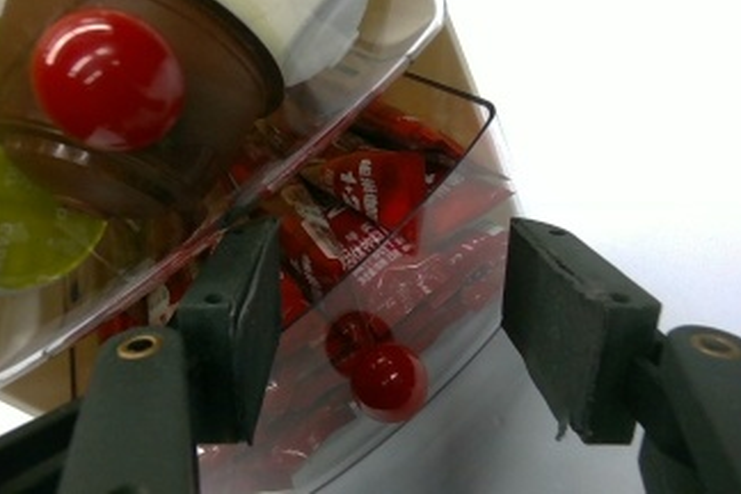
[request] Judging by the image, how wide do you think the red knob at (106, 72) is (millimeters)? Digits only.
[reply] 17
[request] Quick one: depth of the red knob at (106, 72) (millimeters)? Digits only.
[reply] 58
